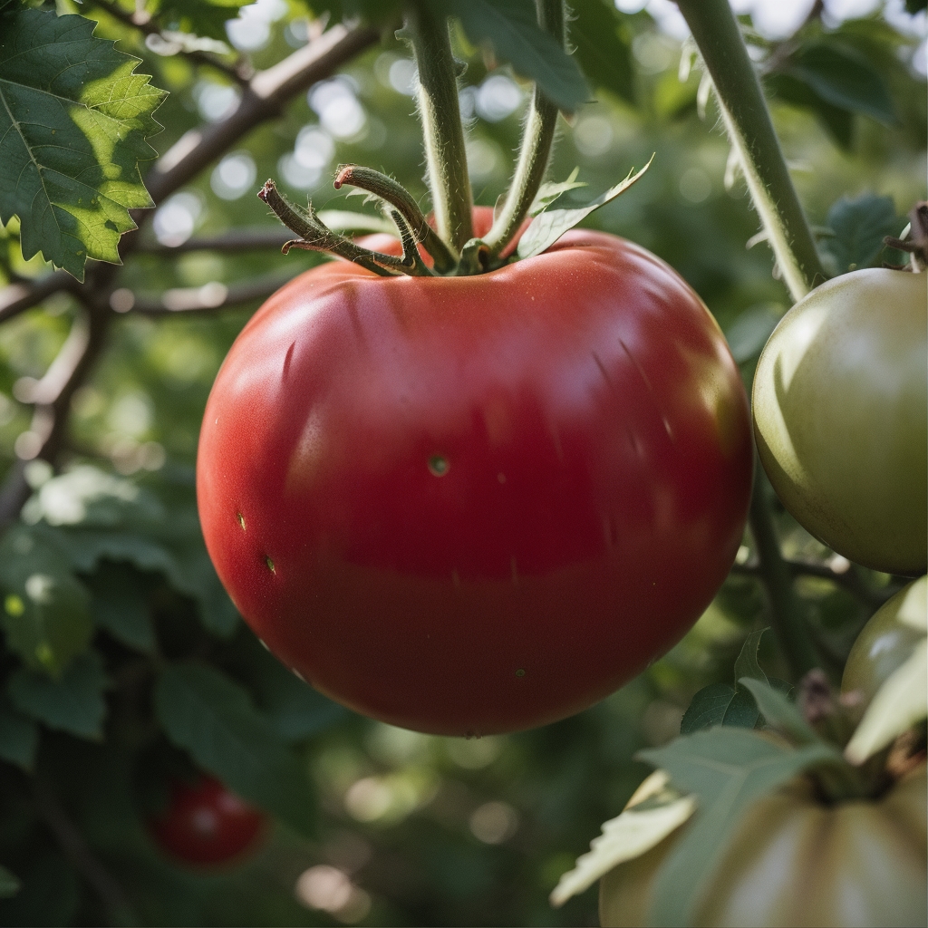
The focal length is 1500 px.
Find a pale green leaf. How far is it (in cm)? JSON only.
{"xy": [568, 218], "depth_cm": 25.1}
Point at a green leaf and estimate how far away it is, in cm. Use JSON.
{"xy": [233, 741], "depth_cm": 35.6}
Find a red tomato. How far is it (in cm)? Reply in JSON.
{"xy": [475, 479], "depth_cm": 22.8}
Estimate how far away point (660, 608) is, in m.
0.24
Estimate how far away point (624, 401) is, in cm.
23.5
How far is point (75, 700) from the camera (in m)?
0.33
